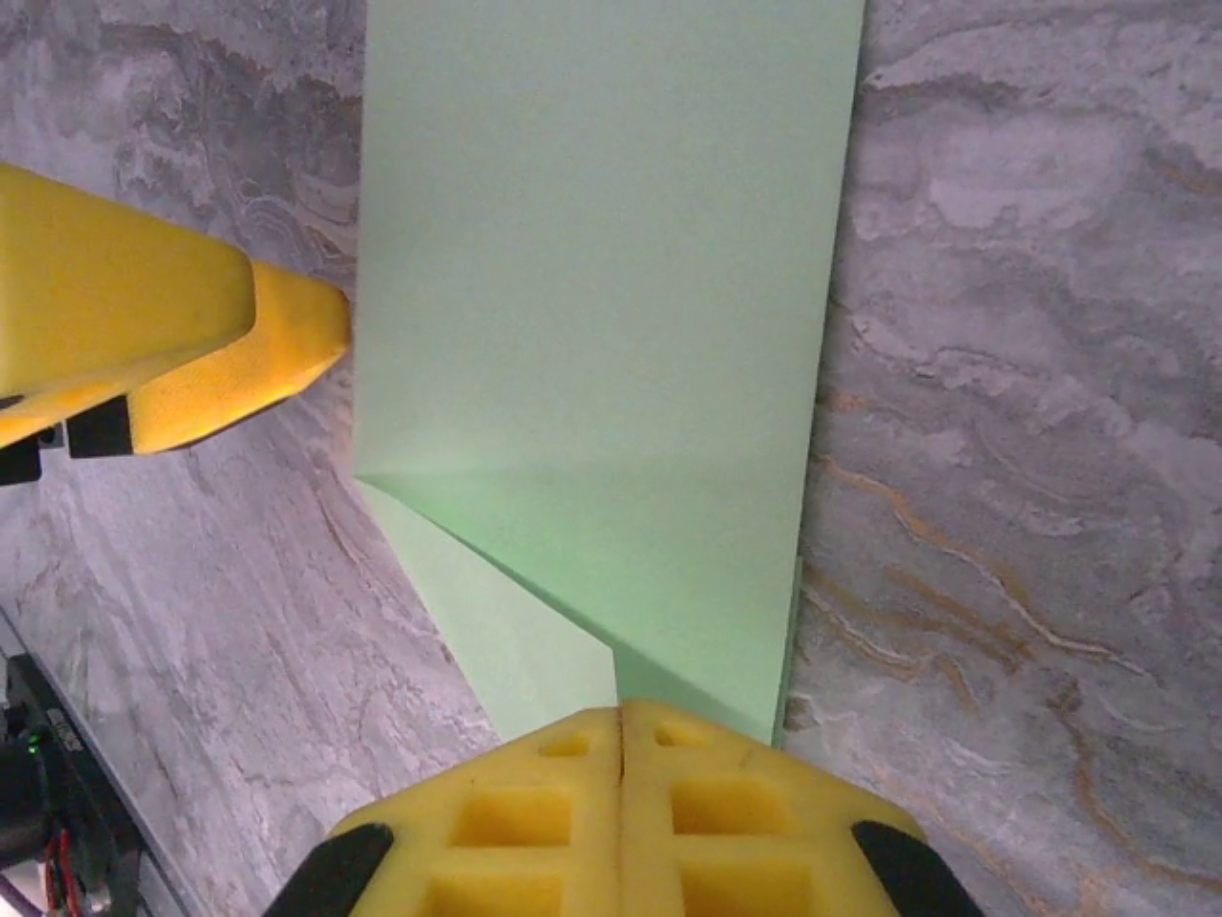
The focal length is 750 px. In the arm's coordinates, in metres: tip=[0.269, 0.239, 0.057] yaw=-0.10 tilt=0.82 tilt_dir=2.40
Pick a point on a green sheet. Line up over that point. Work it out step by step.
Green sheet: pixel (600, 182)
Going straight down, the gripper lands at: (779, 671)
Gap right in the picture ~ -0.034 m
Gap up in the picture ~ 0.090 m
Picture right, in the arm's axes = (cos(yaw), sin(yaw)) = (cos(-0.10), sin(-0.10)) = (0.995, -0.100)
Picture up, in the arm's axes = (-sin(yaw), cos(yaw)) = (0.100, 0.995)
Move = gap right * picture right + gap up * picture up = -0.034 * (0.995, -0.100) + 0.090 * (0.100, 0.995) = (-0.025, 0.093) m
Target = tip + move = (0.269, 0.239) + (-0.025, 0.093) = (0.244, 0.332) m
Distance to move = sqrt((-0.025)**2 + 0.093**2) = 0.096 m
Lined up to begin with (within 0.02 m)? 0.096 >= 0.02, so no
